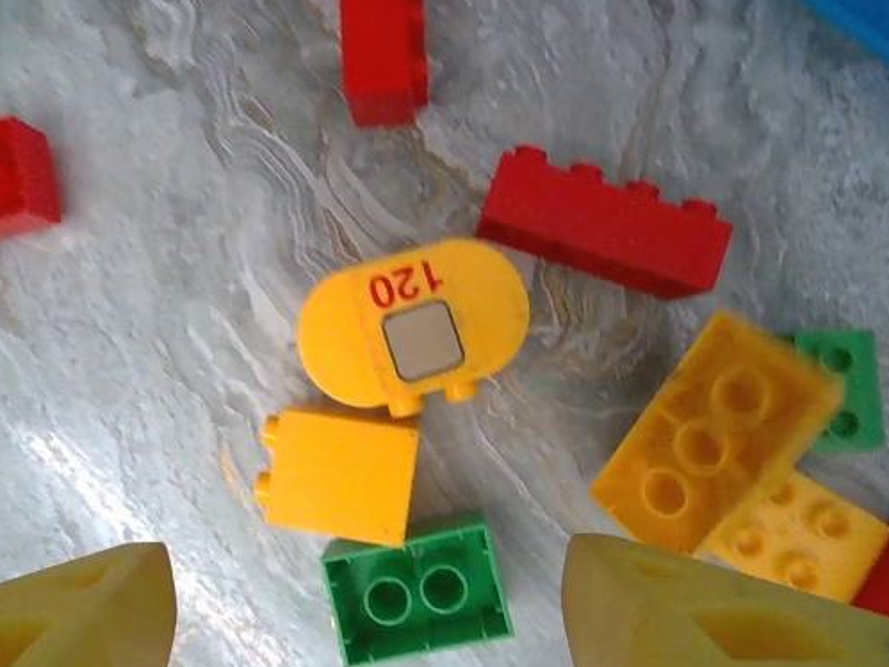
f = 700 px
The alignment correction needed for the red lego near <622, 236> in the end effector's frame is 6.8 cm to the right and 1.1 cm up.
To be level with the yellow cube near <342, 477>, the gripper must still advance 8.0 cm.
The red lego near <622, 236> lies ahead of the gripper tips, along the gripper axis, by 10.5 cm.
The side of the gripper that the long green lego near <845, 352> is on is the right.
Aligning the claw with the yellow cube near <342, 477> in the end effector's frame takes 0.6 cm to the left and 4.8 cm down.
